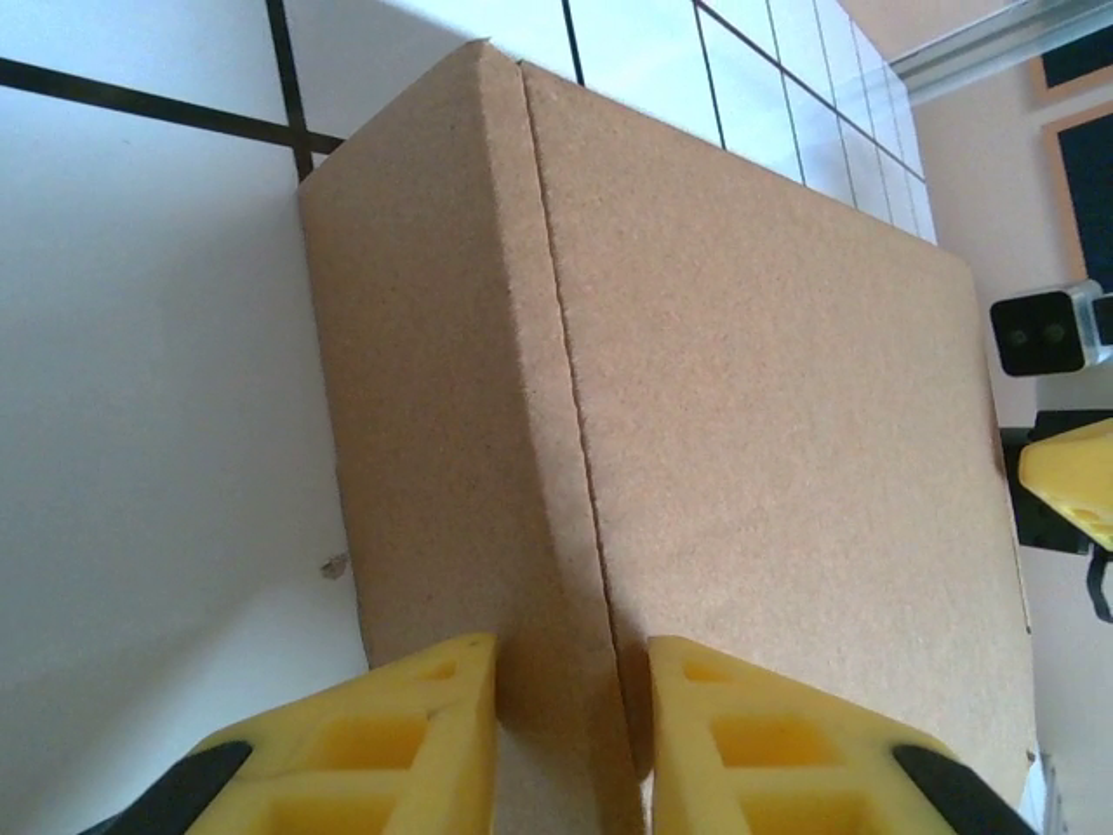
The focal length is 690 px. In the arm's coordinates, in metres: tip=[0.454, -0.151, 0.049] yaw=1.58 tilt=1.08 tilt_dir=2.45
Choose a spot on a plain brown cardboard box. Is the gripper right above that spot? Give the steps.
Plain brown cardboard box: at (654, 392)
Going straight down, the gripper lands at: (563, 672)
Offset right in the picture ≈ 0.008 m
Offset up in the picture ≈ 0.040 m
Picture right, in the arm's axes = (cos(yaw), sin(yaw)) = (cos(1.58), sin(1.58)) = (-0.009, 1.000)
Picture up, in the arm's axes = (-sin(yaw), cos(yaw)) = (-1.000, -0.009)
Move = offset right × picture right + offset up × picture up = 0.008 × (-0.009, 1.000) + 0.040 × (-1.000, -0.009) = (-0.040, 0.008) m
New position = tip + move = (0.454, -0.151) + (-0.040, 0.008) = (0.414, -0.143) m
Length of the move = √((-0.040)² + 0.008²) = 0.041 m
Lined up (within 0.02 m)? 0.041 ≥ 0.02, so no
